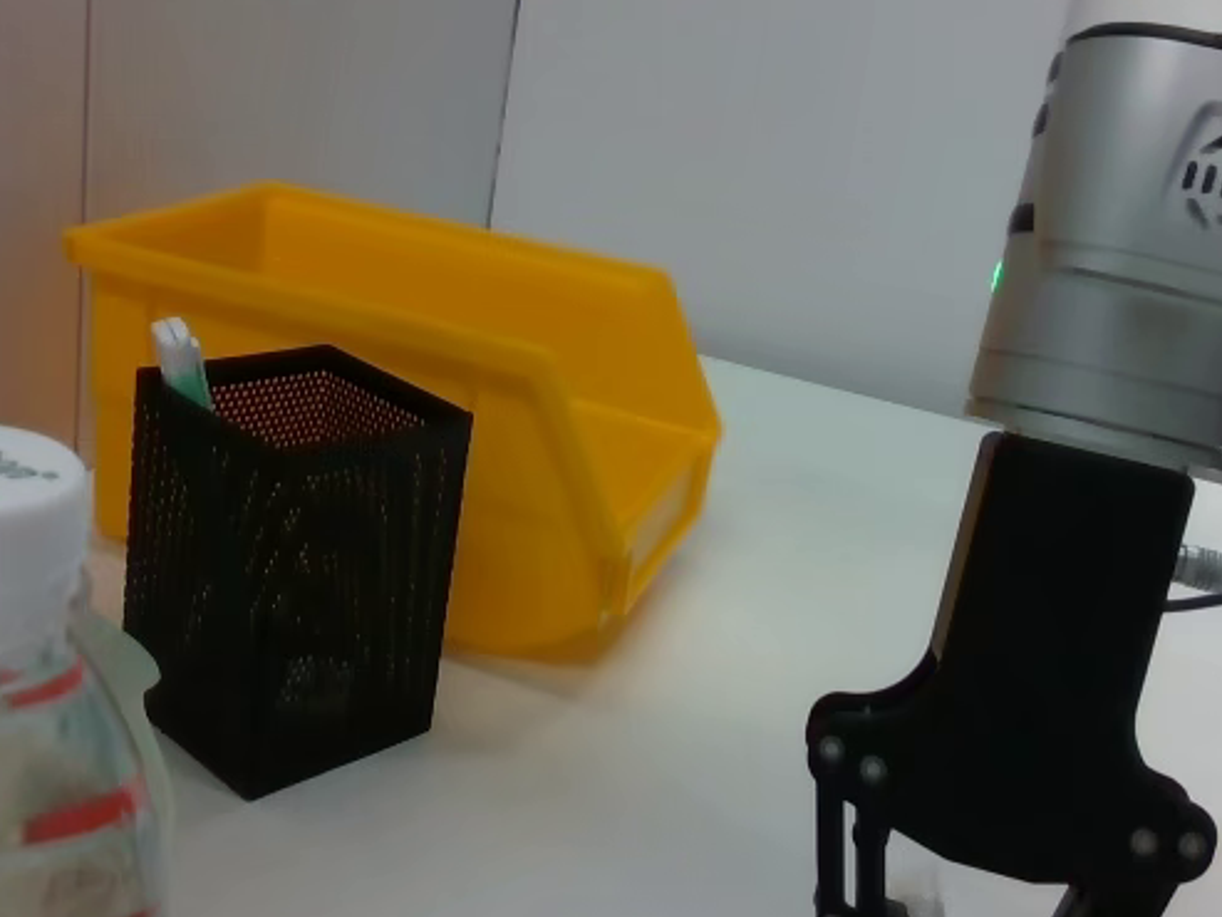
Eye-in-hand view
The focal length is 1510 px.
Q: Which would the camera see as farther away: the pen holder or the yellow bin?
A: the yellow bin
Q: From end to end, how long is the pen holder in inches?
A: approx. 5.4 inches
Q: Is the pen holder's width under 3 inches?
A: no
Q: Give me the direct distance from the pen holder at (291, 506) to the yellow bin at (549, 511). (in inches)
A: approx. 4.6 inches
